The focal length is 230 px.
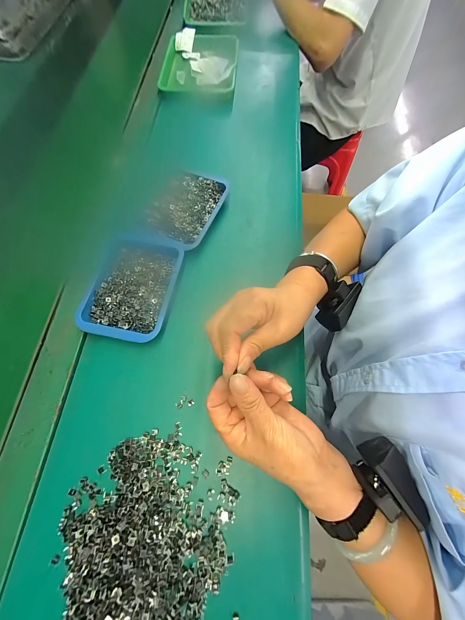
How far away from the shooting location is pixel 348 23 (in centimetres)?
55.9

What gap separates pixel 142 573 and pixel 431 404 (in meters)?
0.306

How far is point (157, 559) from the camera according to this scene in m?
0.233

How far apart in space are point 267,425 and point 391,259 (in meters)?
0.211

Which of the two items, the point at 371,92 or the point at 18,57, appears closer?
the point at 18,57

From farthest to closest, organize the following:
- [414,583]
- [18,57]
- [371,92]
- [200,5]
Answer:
[371,92], [200,5], [18,57], [414,583]

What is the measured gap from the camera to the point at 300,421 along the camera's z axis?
0.226m

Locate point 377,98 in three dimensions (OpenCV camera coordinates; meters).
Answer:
(0.483, -0.705, 0.782)

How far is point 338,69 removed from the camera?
740 millimetres

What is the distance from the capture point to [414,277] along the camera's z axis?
22.0 cm

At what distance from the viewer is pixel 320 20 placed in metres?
0.563

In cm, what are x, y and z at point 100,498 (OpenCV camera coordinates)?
(-14.5, 20.8, 25.8)

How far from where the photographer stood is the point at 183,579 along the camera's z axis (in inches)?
9.09

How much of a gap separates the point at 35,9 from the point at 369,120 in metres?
1.020

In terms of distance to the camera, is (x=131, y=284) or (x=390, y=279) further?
(x=131, y=284)

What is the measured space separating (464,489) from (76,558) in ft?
1.145

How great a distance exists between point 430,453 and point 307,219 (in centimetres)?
101.6

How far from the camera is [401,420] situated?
0.646ft

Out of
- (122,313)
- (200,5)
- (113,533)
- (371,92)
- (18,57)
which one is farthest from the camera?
(371,92)

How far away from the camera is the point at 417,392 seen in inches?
7.38

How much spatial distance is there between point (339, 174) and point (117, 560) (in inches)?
54.30

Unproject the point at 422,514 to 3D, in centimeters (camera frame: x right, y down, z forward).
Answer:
(16.4, 17.6, 20.1)

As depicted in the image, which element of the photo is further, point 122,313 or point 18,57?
point 18,57
